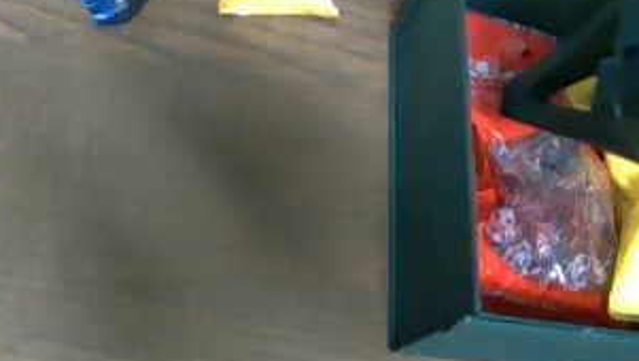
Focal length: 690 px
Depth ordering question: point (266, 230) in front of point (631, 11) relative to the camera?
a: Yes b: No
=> b
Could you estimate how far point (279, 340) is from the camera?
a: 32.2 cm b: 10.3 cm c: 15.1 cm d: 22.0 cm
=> a
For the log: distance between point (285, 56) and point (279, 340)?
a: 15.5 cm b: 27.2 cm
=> a
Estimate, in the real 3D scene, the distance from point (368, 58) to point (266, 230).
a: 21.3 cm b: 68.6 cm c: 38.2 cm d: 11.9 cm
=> d
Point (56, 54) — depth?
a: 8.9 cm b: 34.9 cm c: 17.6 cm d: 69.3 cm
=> b
